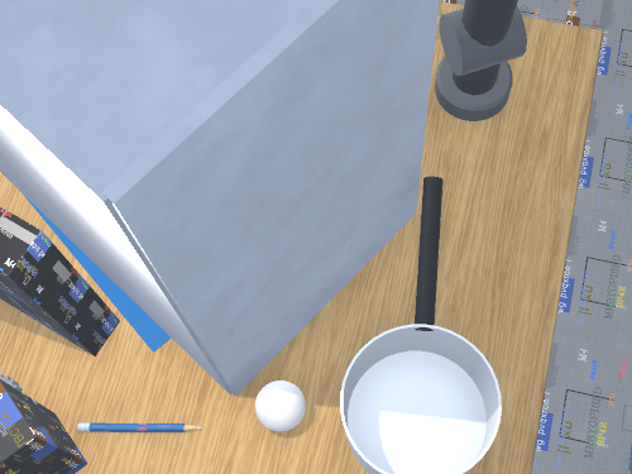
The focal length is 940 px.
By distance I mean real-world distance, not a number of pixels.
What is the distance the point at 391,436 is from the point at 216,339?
0.27 meters

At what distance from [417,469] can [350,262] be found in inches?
9.68

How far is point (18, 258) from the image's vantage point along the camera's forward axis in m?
0.86

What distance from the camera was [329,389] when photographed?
1.09 m

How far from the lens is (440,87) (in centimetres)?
119.3

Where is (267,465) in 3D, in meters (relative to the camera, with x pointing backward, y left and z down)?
(-1.061, 0.055, 0.259)

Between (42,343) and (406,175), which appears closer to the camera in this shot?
(406,175)

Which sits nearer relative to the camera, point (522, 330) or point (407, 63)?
point (407, 63)

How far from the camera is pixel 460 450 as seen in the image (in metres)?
1.05

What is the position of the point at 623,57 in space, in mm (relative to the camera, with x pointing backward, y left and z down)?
(-1933, -640, -373)

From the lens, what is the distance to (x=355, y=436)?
1063 millimetres

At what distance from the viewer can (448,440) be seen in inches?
41.56

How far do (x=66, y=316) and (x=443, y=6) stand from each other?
65.4 cm

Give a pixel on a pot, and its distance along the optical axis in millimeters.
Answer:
(421,388), 1079 millimeters

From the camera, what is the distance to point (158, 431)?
107.6 centimetres

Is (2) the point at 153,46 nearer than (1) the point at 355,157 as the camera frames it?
Yes

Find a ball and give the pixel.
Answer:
[279, 406]

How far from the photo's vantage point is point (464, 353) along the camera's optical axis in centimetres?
103.6

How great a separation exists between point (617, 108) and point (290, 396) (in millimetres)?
1155
